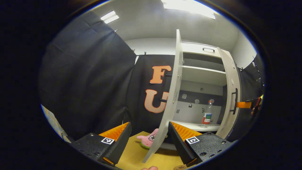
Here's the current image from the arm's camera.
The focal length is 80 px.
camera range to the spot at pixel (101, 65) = 60.4 centimetres.
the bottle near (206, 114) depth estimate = 36.1 centimetres.
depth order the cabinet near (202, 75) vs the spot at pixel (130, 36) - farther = The spot at pixel (130, 36).
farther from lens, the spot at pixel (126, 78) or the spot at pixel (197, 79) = The spot at pixel (126, 78).
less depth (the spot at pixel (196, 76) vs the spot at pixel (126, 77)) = The spot at pixel (196, 76).
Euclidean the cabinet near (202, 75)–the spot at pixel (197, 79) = 11.0 centimetres.
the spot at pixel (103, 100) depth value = 65.7 centimetres.
